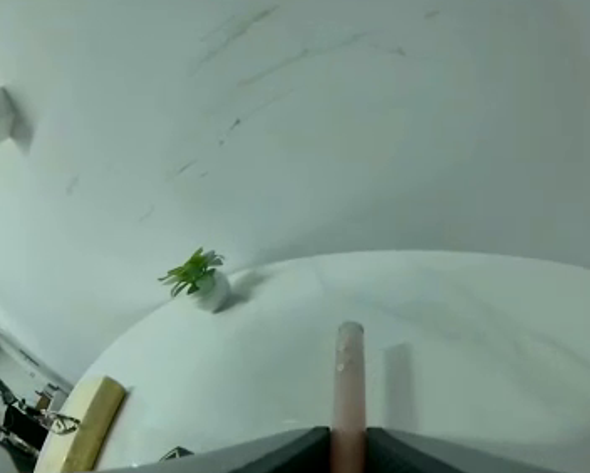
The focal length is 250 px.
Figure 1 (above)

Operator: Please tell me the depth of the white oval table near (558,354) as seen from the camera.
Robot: 0.081 metres
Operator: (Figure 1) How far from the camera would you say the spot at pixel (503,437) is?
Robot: 0.069 metres
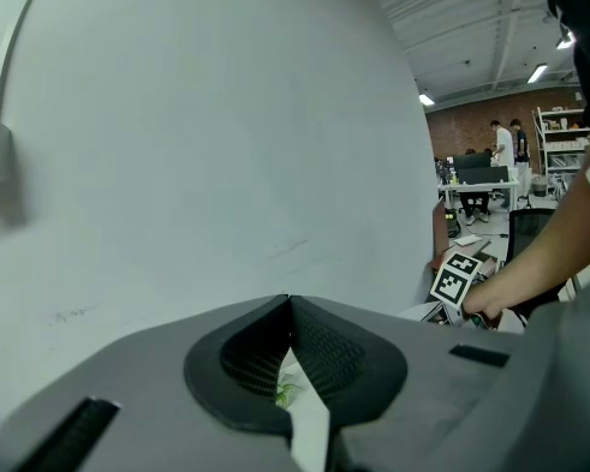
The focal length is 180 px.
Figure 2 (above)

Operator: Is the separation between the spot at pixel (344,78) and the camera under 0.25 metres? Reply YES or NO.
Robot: NO
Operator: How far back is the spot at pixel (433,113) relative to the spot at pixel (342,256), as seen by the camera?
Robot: 3.556 metres
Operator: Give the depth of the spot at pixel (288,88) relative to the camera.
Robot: 0.345 metres
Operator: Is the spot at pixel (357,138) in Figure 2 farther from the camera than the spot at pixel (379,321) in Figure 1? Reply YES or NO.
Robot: YES
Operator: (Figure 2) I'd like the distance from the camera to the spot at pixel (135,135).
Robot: 0.195 metres
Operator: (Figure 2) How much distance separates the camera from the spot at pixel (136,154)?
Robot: 0.203 metres
